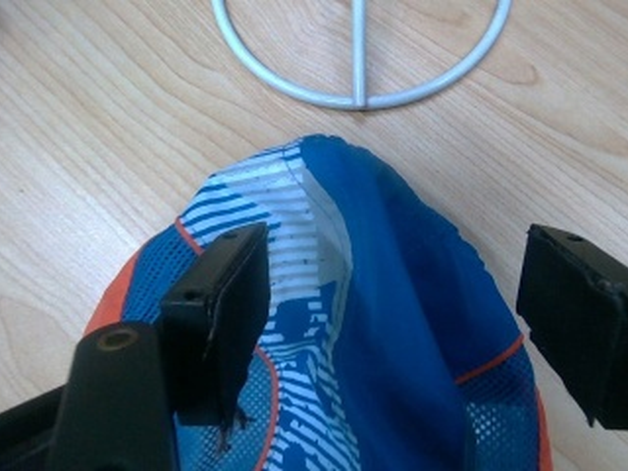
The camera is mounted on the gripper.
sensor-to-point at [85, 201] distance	19.0 centimetres
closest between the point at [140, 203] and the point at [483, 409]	The point at [483, 409]
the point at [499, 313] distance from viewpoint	12.5 centimetres
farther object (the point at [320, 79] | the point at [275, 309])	The point at [320, 79]
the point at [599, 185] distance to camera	16.8 centimetres
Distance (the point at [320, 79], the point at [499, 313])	12.5 centimetres
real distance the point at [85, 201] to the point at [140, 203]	2.4 centimetres
